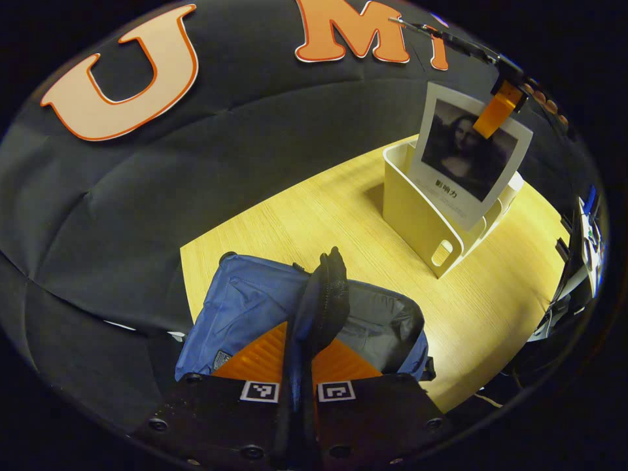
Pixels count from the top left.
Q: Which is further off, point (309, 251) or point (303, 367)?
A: point (309, 251)
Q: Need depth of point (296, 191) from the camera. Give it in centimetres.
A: 59.6 cm
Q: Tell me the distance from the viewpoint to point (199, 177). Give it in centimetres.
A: 40.2 cm
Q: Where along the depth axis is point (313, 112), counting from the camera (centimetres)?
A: 40.5 cm
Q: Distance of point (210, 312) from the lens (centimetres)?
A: 29.6 cm
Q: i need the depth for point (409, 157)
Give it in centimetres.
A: 38.5 cm
